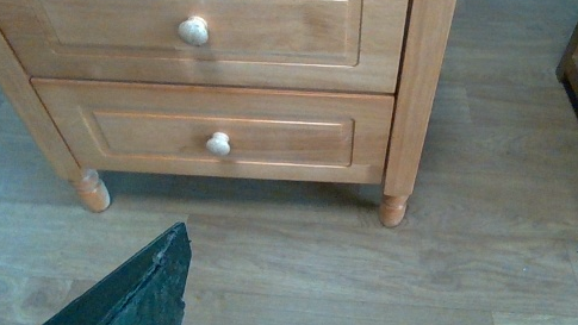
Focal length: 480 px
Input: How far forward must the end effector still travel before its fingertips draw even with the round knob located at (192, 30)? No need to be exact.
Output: 32 centimeters
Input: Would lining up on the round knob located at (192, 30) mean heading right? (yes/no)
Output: no
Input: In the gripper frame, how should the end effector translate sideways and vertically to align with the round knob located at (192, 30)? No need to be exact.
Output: 13 centimeters left / 6 centimeters down
